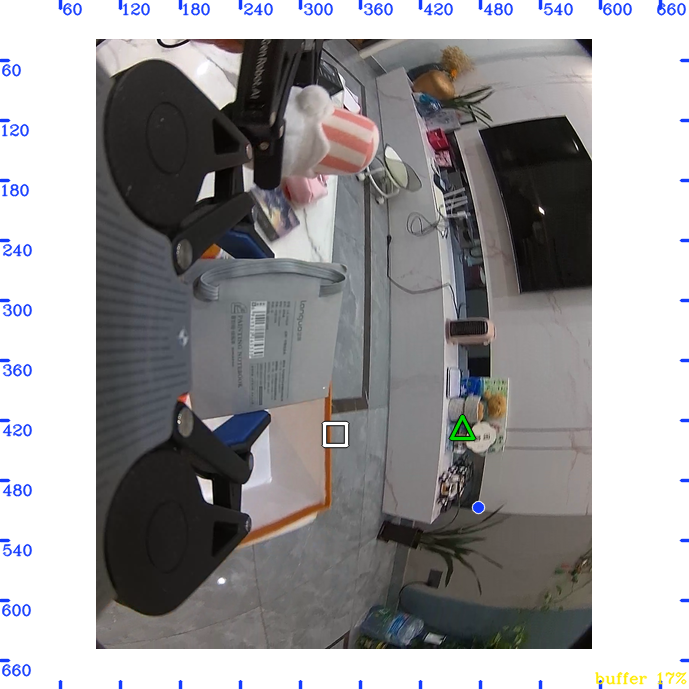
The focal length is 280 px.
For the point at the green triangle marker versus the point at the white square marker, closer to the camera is the point at the white square marker.
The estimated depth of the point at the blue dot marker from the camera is 127.3 centimetres.
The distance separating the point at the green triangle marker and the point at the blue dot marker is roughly 53.2 centimetres.
